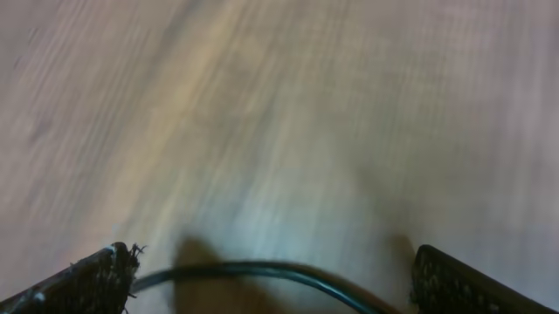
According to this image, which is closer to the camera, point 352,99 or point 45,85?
point 352,99

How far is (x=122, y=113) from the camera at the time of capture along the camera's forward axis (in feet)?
0.468

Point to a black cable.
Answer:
(252, 272)

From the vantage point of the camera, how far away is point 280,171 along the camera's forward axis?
11.6cm

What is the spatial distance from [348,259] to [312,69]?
0.263 ft

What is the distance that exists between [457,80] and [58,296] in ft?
0.466

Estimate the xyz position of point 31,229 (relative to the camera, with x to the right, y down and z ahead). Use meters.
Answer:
(-0.119, 0.036, 0.136)

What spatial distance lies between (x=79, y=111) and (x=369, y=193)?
0.152 meters

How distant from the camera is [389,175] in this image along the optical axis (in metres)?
0.106

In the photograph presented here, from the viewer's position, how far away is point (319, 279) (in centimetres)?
10.1

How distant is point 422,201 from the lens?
0.101 m

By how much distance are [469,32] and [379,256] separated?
0.097 metres

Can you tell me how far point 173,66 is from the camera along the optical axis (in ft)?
0.472

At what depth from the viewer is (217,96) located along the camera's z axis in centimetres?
13.3

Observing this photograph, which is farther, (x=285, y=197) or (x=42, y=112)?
(x=42, y=112)

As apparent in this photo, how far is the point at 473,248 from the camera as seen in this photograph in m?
0.093

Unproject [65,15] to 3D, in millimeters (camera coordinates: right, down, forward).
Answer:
(-132, -88, 175)

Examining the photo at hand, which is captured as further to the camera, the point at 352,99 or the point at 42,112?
the point at 42,112
